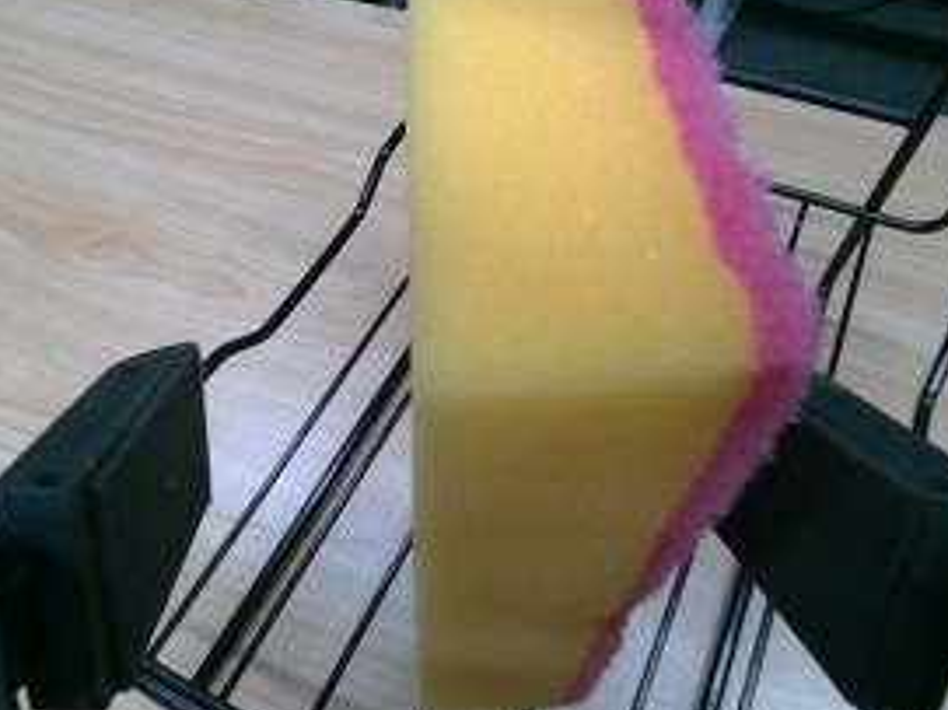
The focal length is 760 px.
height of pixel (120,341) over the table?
Approximately 0.0 cm.
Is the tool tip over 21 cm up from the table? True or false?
False.
